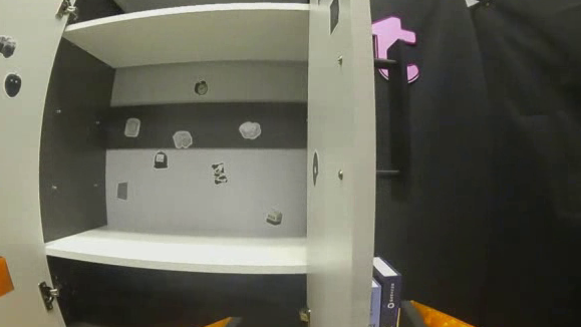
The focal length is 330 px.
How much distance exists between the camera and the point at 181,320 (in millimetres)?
604

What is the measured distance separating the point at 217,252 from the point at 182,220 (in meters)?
0.294

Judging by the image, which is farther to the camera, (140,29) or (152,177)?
(152,177)

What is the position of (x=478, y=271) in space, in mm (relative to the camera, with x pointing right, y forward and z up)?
(657, 922, -425)

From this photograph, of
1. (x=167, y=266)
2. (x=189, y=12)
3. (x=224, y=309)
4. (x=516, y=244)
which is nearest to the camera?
(x=167, y=266)

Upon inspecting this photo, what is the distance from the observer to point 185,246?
54.8cm

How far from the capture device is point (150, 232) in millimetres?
678

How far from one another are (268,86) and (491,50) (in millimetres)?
834

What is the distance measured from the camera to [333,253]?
272 millimetres

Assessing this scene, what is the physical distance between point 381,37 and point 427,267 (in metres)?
0.889

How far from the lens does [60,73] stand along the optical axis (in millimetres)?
507

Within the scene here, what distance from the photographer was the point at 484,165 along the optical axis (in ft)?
3.089

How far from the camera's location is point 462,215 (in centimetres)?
93.6

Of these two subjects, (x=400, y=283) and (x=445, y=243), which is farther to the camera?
(x=445, y=243)

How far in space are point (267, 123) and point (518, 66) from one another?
2.842 ft

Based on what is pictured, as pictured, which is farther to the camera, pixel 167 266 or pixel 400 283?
pixel 400 283

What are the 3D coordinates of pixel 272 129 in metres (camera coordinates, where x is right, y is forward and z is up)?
(-0.046, 0.797, 0.096)

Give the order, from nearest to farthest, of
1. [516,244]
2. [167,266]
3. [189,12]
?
1. [167,266]
2. [189,12]
3. [516,244]

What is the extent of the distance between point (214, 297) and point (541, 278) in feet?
3.244

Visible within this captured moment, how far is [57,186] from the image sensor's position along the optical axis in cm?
51.9

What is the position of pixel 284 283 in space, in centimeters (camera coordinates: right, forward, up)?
(-2.0, 79.8, -36.2)

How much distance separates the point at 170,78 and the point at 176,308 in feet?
2.156

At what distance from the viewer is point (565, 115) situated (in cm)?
68.0
